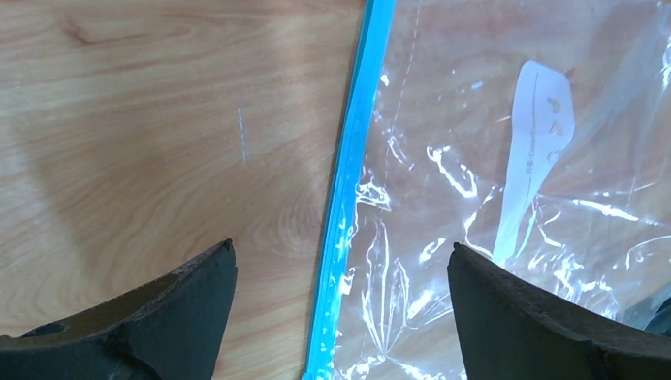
Quick one: depth of the surface at x=236, y=348? Answer in a sentence.
Answer: From the viewpoint of this photo, the surface at x=236, y=348 is 7.6 inches away.
Measure how far the surface at x=236, y=348 and the surface at x=631, y=66 are from each other. Answer in a sentence.
Answer: Measured point to point, the surface at x=236, y=348 and the surface at x=631, y=66 are 12.5 inches apart.
The surface at x=129, y=161 and the surface at x=525, y=342: distance? Answer in a sentence.
Answer: The surface at x=525, y=342 lies at a distance from the surface at x=129, y=161 of about 5.7 inches.
distance from camera to the surface at x=18, y=269? Answer in a sentence.
Answer: From where the picture was taken, the surface at x=18, y=269 is about 5.9 inches away.
distance camera the surface at x=129, y=161
Answer in a sentence.
Answer: The camera is separated from the surface at x=129, y=161 by 6.3 inches.
Quick one: depth of the surface at x=525, y=342? Answer in a sentence.
Answer: Along the camera's viewing axis, the surface at x=525, y=342 is 3.4 inches out.
Based on this photo, what's the distance between the surface at x=45, y=151 and the surface at x=18, y=269? Answer in a sentence.
Answer: The Euclidean distance from the surface at x=45, y=151 to the surface at x=18, y=269 measures 1.7 inches.
